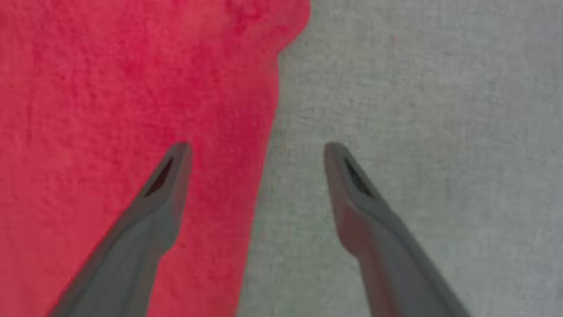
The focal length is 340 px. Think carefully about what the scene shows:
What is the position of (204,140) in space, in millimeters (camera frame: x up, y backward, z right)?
(9, -156, -36)

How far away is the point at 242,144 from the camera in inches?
6.27

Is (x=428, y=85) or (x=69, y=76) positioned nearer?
(x=69, y=76)

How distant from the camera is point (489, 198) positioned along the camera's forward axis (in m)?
0.188

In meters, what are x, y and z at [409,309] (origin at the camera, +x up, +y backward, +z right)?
(-0.027, -0.064, 0.023)

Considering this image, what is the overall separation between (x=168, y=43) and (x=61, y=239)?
10.3cm

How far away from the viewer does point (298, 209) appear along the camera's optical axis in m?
0.163

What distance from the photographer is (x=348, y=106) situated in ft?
0.551

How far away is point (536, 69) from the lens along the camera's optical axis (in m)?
0.194

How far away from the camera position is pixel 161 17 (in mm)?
150

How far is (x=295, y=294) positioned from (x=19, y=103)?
0.157 metres

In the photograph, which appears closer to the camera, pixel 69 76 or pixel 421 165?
pixel 69 76

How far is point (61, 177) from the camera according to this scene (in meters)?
0.145

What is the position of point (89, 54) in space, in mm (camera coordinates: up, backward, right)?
(48, -145, -89)

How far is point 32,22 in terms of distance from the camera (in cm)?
13.8

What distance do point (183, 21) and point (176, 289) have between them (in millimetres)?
125

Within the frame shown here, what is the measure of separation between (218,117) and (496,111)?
0.150 m

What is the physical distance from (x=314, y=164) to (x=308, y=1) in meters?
0.081

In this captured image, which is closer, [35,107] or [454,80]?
[35,107]

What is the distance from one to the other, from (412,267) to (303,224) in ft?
0.315

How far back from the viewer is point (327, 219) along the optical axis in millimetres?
165
